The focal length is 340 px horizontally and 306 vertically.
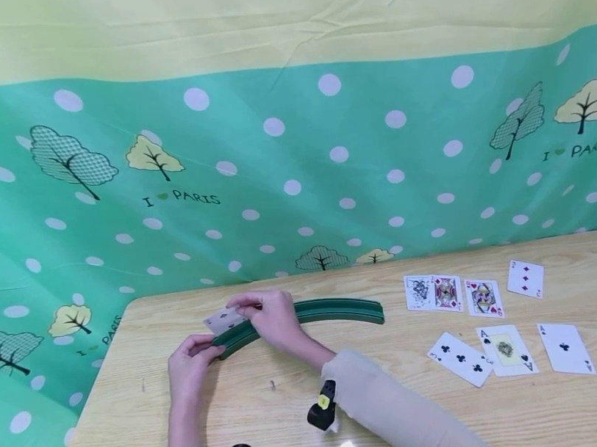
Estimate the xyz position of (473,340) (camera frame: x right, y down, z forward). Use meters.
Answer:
(0.281, 0.208, 0.522)

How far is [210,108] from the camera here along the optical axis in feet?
1.418

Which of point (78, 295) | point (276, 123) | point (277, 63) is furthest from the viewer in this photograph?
point (78, 295)

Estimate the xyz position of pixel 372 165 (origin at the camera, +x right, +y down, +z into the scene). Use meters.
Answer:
(0.107, -0.093, 0.492)

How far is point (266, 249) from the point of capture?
0.626 meters

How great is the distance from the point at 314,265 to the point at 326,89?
1.235 feet

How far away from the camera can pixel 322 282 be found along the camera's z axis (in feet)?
2.220

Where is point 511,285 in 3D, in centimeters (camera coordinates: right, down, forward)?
(38.6, 12.5, 58.6)

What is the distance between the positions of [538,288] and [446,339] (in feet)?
0.683

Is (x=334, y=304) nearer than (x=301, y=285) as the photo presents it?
Yes

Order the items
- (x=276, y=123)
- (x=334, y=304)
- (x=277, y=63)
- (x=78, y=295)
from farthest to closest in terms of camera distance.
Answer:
1. (x=78, y=295)
2. (x=334, y=304)
3. (x=276, y=123)
4. (x=277, y=63)

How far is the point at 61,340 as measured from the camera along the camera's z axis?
2.022 feet

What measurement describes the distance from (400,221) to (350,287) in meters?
0.178

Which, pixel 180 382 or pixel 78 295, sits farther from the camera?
pixel 78 295

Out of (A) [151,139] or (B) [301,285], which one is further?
(B) [301,285]

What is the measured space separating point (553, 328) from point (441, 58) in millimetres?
482

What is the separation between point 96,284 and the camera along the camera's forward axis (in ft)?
2.167

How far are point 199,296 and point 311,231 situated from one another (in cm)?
29.5

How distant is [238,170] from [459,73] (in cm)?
30.9

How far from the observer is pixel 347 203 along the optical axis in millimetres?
545

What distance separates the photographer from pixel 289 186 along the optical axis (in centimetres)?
51.2

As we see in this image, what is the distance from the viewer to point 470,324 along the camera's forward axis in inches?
21.40

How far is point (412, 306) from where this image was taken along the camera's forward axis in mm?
590
